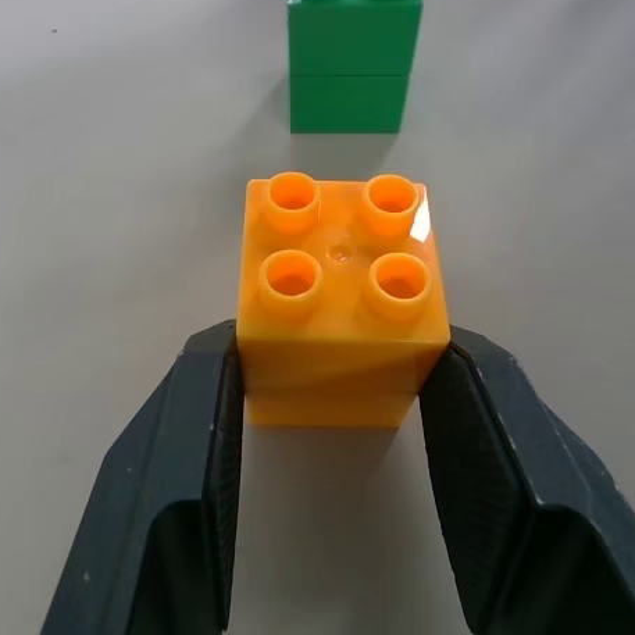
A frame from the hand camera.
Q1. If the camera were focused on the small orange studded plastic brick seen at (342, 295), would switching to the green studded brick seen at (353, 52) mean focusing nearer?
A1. no

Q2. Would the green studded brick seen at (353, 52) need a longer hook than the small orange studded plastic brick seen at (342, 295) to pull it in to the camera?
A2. yes

